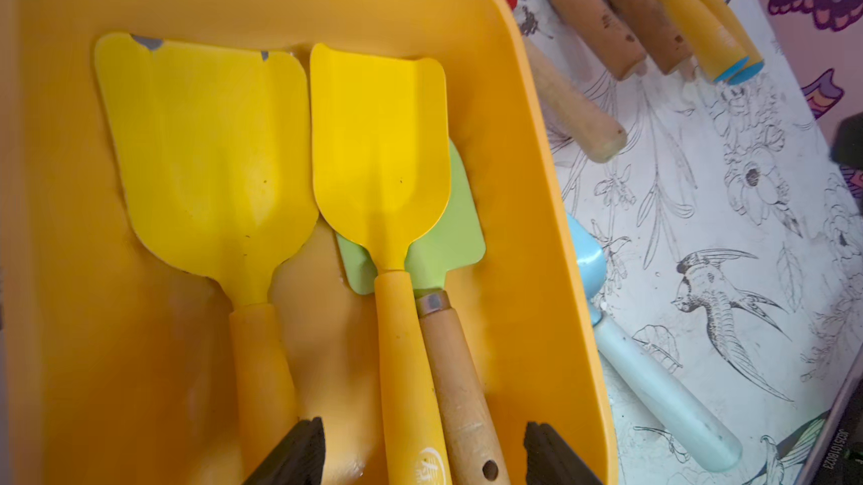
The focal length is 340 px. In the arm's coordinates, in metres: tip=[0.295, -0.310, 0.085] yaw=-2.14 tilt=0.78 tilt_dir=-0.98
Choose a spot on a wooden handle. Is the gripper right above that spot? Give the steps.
Wooden handle: at (480, 474)
Going straight down, the gripper lands at: (387, 411)
Offset right in the image: about 0.038 m
Offset up in the image: about -0.024 m
Image right, in the arm's axes = (cos(yaw), sin(yaw)) = (cos(-2.14), sin(-2.14)) = (-0.539, -0.842)
Image up, in the arm's axes = (-sin(yaw), cos(yaw)) = (0.842, -0.539)
Move = offset right * image right + offset up * image up = 0.038 * (-0.539, -0.842) + (-0.024) * (0.842, -0.539) = (-0.041, -0.019) m
New position = tip + move = (0.295, -0.310) + (-0.041, -0.019) = (0.254, -0.329) m
Length of the move = sqrt((-0.041)^2 + (-0.019)^2) = 0.045 m
Lined up (within 0.02 m)? 0.045 >= 0.02, so no
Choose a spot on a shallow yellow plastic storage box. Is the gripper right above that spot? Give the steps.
Shallow yellow plastic storage box: at (118, 350)
Going straight down, the gripper lands at: (387, 411)
Offset right in the image: about -0.087 m
Offset up in the image: about 0.023 m
Image right, in the arm's axes = (cos(yaw), sin(yaw)) = (cos(-2.14), sin(-2.14)) = (-0.539, -0.842)
Image up, in the arm's axes = (-sin(yaw), cos(yaw)) = (0.842, -0.539)
Move = offset right * image right + offset up * image up = -0.087 * (-0.539, -0.842) + 0.023 * (0.842, -0.539) = (0.066, 0.061) m
New position = tip + move = (0.295, -0.310) + (0.066, 0.061) = (0.361, -0.249) m
Length of the move = sqrt(0.066^2 + 0.061^2) = 0.090 m
Lined up (within 0.02 m)? 0.090 >= 0.02, so no
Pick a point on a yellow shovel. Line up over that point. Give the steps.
Yellow shovel: at (380, 132)
Going straight down, the gripper lands at: (387, 411)
Offset right in the image: about -0.005 m
Offset up in the image: about 0.115 m
Image right, in the arm's axes = (cos(yaw), sin(yaw)) = (cos(-2.14), sin(-2.14)) = (-0.539, -0.842)
Image up, in the arm's axes = (-sin(yaw), cos(yaw)) = (0.842, -0.539)
Move = offset right * image right + offset up * image up = -0.005 * (-0.539, -0.842) + 0.115 * (0.842, -0.539) = (0.100, -0.058) m
New position = tip + move = (0.295, -0.310) + (0.100, -0.058) = (0.395, -0.368) m
Length of the move = sqrt(0.100^2 + (-0.058)^2) = 0.116 m
Lined up already (within 0.02 m)? 0.116 >= 0.02, so no
